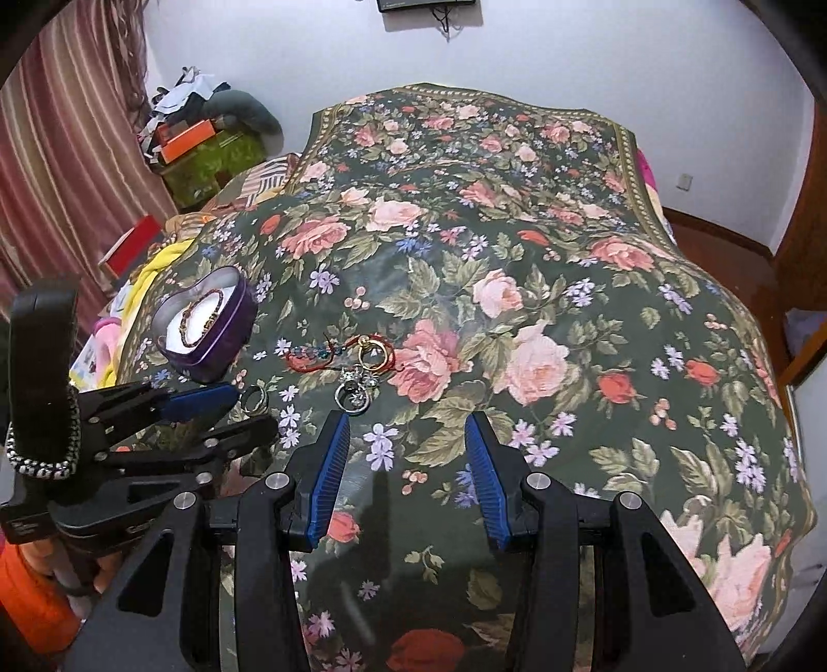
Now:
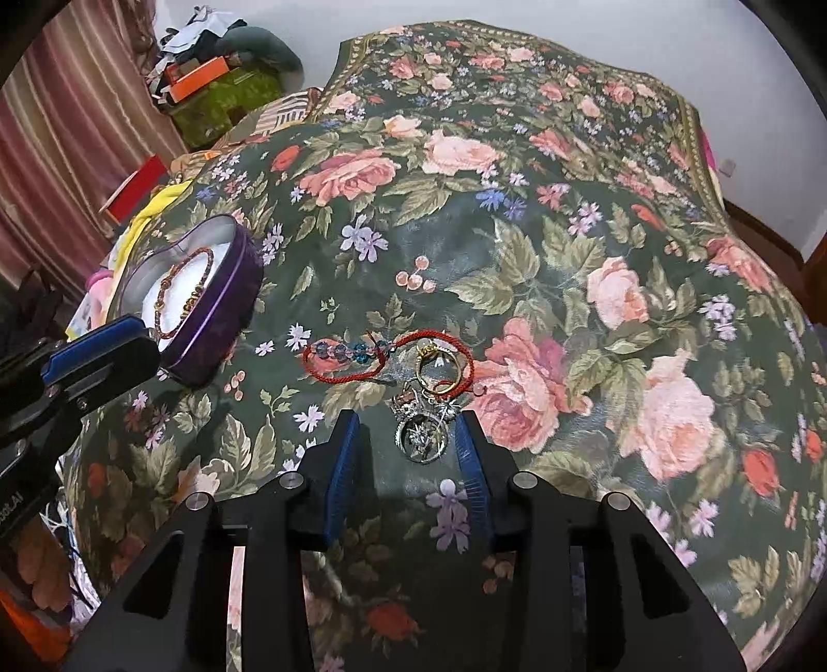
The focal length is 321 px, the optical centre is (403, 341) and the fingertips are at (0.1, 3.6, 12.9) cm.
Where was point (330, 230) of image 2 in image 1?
[303, 275]
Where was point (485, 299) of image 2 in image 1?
[402, 309]
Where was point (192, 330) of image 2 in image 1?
[209, 343]
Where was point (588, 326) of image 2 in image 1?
[475, 318]
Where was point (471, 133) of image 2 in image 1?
[405, 196]
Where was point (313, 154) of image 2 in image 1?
[290, 221]
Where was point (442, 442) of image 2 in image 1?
[369, 399]
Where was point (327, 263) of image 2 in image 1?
[301, 297]
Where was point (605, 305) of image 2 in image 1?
[487, 302]
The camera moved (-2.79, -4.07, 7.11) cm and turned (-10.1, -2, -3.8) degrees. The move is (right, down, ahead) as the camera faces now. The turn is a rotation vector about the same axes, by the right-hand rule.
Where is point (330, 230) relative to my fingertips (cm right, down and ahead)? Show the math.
In image 1: (303, 275)
Lens distortion: small
Without the rotation = (303, 275) rotated by (10.1, 2, 3.8) degrees = (317, 208)
Disparity in y = 208 - 230 = -22 px
Pixels from centre = 208 - 341 = -133 px
Depth = (focal length * move down - pixels from centre * move ahead) / disparity = (321 * (-4.07) - (-133) * 7.11) / (-22) = (-1306.47 - (-945.63)) / (-22) = -360.84 / (-22) = 16.4 cm
Right of the camera: about -4.0 cm
Down from the camera: about -6.1 cm
Offset = (right, down, depth) - fingertips = (-4.0, -6.1, 16.4) - (0.1, 3.6, 12.9) = (-4.1, -9.7, 3.5) cm
Would closing now pinch that exact spot? no
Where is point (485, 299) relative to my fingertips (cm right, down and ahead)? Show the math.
In image 1: (402, 309)
Lens distortion: small
Without the rotation = (402, 309) rotated by (10.1, 2, 3.8) degrees = (418, 251)
Disparity in x = 418 - 485 = -67 px
Pixels from centre = 418 - 403 = 15 px
Depth = (focal length * move right - pixels from centre * move ahead) / disparity = (321 * (-2.79) - 15 * 7.11) / (-67) = (-895.59 - 106.65) / (-67) = -1002.24 / (-67) = 15.0 cm
Right of the camera: about 3.9 cm
Down from the camera: about -2.1 cm
Offset = (right, down, depth) - fingertips = (3.9, -2.1, 15.0) - (0.1, 3.6, 12.9) = (3.8, -5.7, 2.1) cm
Would closing now pinch that exact spot? no
